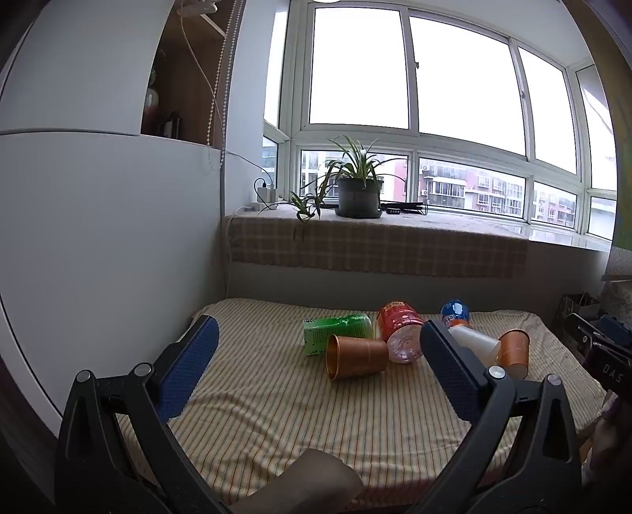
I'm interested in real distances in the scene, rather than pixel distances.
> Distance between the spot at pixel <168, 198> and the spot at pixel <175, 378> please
0.475 m.
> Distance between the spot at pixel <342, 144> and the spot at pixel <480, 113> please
0.945 m.
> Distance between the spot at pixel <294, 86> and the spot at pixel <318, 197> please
1.005 m.
